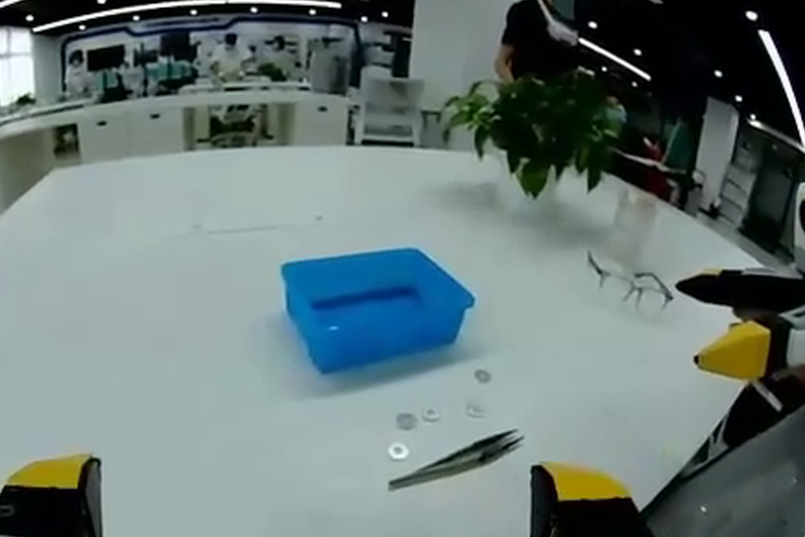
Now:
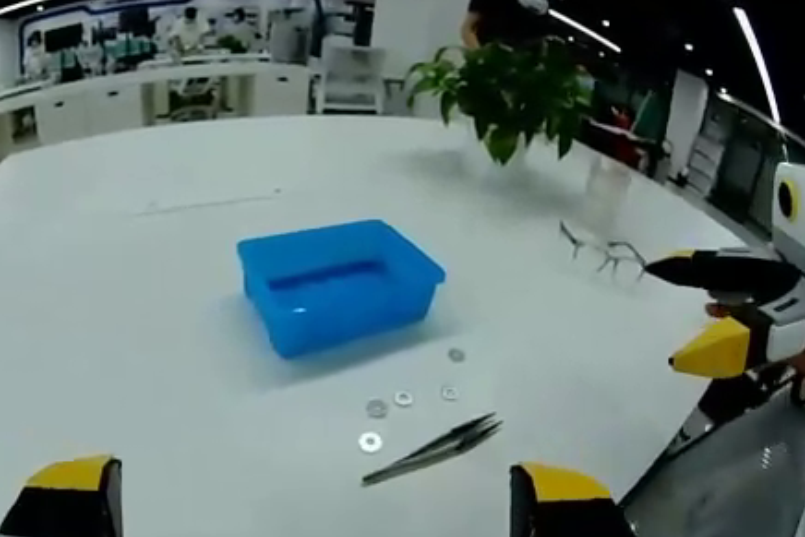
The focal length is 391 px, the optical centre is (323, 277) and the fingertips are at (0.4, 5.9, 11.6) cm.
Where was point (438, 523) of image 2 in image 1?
[458, 528]
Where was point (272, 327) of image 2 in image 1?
[311, 344]
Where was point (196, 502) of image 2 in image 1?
[226, 501]
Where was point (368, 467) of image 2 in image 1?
[395, 473]
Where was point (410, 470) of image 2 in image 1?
[434, 478]
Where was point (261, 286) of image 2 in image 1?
[304, 307]
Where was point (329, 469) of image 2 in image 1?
[357, 475]
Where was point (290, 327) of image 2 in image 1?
[327, 344]
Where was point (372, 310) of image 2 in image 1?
[406, 332]
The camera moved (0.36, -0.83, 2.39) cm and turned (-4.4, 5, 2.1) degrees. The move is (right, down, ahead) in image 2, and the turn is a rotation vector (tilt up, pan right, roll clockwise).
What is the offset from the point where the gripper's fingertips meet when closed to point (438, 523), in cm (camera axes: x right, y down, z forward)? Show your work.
Match in image 1: (458, 528)
Lens distortion: too large to triangulate
Depth by eye: about 20.8 cm
Right of the camera: about 7.4 cm
Down from the camera: about 15.8 cm
From the fingertips = (right, down, depth) - fingertips = (7.4, 15.8, 20.8) - (0.4, 5.9, 11.6) = (7.0, 9.9, 9.2) cm
Would closing now pinch that exact spot? no
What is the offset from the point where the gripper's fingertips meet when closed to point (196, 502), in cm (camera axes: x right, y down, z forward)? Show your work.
Match in image 1: (226, 501)
Lens distortion: too large to triangulate
Depth by eye: about 21.0 cm
Right of the camera: about -8.1 cm
Down from the camera: about 14.4 cm
From the fingertips = (right, down, depth) - fingertips = (-8.1, 14.4, 21.0) - (0.4, 5.9, 11.6) = (-8.5, 8.5, 9.4) cm
Would closing now pinch that exact spot? no
